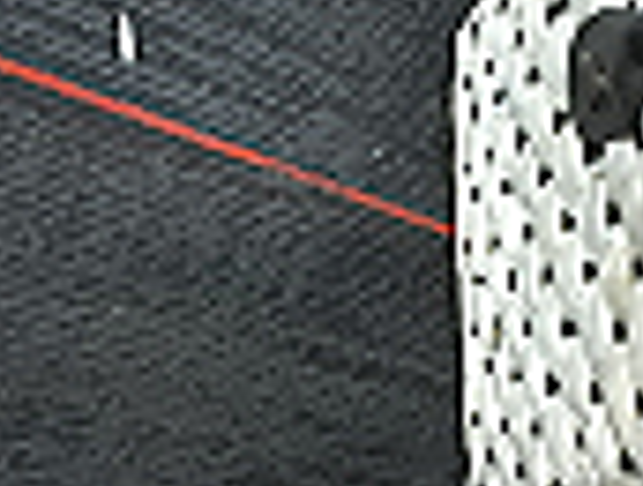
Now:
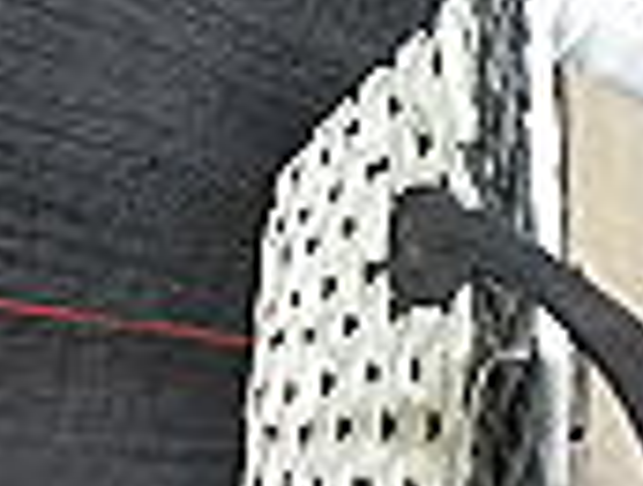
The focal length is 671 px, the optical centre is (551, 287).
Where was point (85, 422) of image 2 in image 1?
[255, 301]
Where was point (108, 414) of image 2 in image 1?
[283, 296]
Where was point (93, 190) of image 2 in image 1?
[299, 10]
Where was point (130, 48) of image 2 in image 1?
out of view
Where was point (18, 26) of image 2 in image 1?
out of view
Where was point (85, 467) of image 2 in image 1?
[247, 359]
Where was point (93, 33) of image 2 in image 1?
out of view
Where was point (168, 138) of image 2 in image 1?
out of view
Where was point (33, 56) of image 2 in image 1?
out of view
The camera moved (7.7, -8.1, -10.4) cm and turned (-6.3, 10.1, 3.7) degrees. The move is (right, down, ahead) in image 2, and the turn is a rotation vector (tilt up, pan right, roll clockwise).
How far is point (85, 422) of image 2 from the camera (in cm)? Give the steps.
Match in image 1: (255, 301)
Lens distortion: small
Without the rotation = (255, 301) rotated by (6.3, -10.1, -3.7) degrees = (98, 250)
Parallax in y = 250 - 422 = -172 px
Pixels from centre = 250 - 287 = -37 px
Depth = (focal length * move down - pixels from centre * move ahead) / parallax = (671 * (-8.1) - (-37) * (-10.4)) / (-172) = (-5435.1 - 384.8) / (-172) = -5819.9 / (-172) = 33.8 cm
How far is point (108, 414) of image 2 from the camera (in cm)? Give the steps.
Match in image 1: (283, 296)
Lens distortion: small
Without the rotation = (283, 296) rotated by (6.3, -10.1, -3.7) degrees = (131, 242)
Parallax in y = 242 - 414 = -172 px
Pixels from centre = 242 - 287 = -45 px
Depth = (focal length * move down - pixels from centre * move ahead) / parallax = (671 * (-8.1) - (-45) * (-10.4)) / (-172) = (-5435.1 - 468) / (-172) = -5903.1 / (-172) = 34.3 cm
